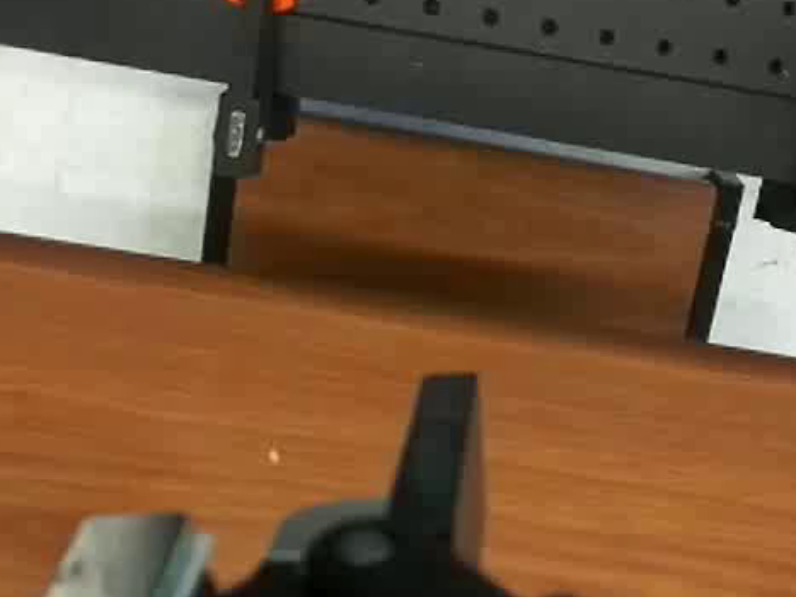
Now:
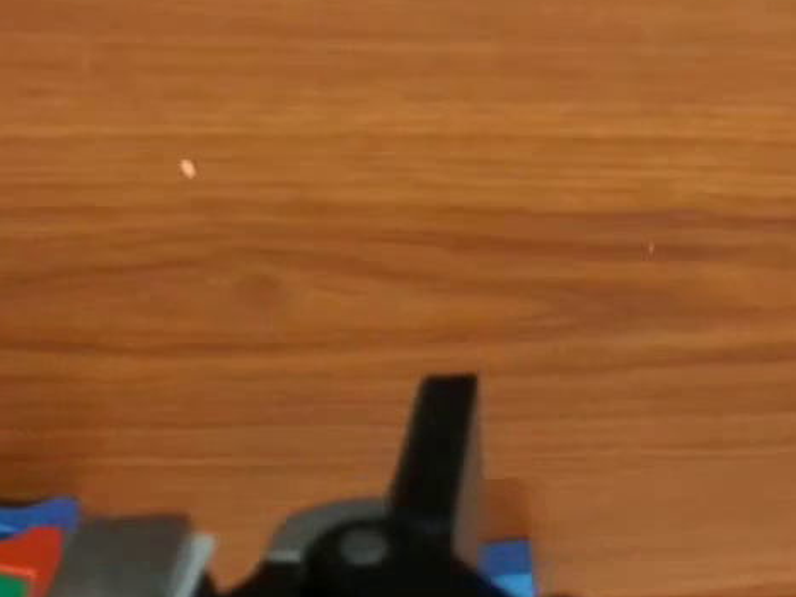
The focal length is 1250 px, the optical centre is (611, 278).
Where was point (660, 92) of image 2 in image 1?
[640, 452]
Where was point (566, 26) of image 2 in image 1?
[579, 396]
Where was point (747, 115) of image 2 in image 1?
[702, 476]
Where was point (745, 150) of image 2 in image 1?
[697, 501]
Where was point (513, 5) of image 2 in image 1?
[543, 377]
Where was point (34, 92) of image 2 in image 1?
[168, 388]
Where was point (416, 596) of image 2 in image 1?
on the gripper
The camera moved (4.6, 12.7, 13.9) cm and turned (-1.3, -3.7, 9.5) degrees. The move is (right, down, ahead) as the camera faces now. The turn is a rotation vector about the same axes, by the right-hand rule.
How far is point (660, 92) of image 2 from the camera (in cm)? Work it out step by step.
Match in image 1: (640, 452)
Lens distortion: small
With the camera's turn undone = (640, 452) rotated by (1.3, 3.7, -9.5) degrees = (747, 410)
Parallax in y = 410 - 92 = 318 px
Pixels from centre = 410 - 278 = 132 px
Depth = (focal length * move down - pixels from centre * move ahead) / parallax = (1250 * 12.7 - 132 * 13.9) / 318 = (15875 - 1834.8) / 318 = 14040.2 / 318 = 44.2 cm
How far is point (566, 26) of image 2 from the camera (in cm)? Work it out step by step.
Match in image 1: (579, 396)
Lens distortion: small
With the camera's turn undone = (579, 396) rotated by (1.3, 3.7, -9.5) degrees = (677, 365)
Parallax in y = 365 - 26 = 339 px
Pixels from centre = 365 - 278 = 87 px
Depth = (focal length * move down - pixels from centre * move ahead) / parallax = (1250 * 12.7 - 87 * 13.9) / 339 = (15875 - 1209.3) / 339 = 14665.7 / 339 = 43.3 cm
